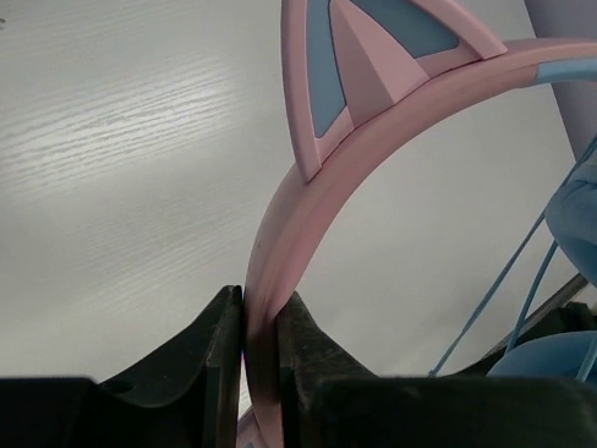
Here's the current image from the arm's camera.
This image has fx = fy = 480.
How far from the camera would you say the surface at [280, 115] is?
[A] 72 cm
[B] 46 cm
Answer: [B]
How far from the camera would you say the pink headband @ [373, 152] is?
[A] 18 cm
[B] 30 cm
[C] 50 cm
[D] 11 cm
Answer: [D]
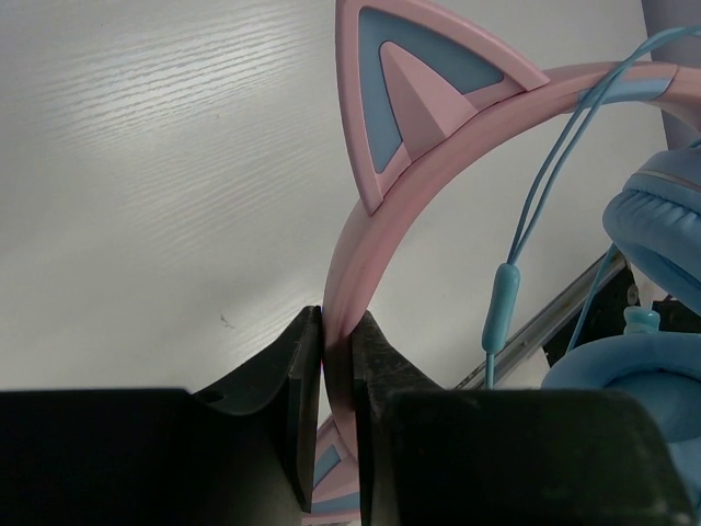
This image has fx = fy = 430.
How far from the camera would you say the pink headband @ [362, 252] is?
[A] 53 cm
[B] 24 cm
[C] 11 cm
[D] 114 cm
Answer: [C]
How far from the camera would you say the surface at [619, 49] is?
[A] 13 cm
[B] 113 cm
[C] 55 cm
[D] 26 cm
Answer: [C]
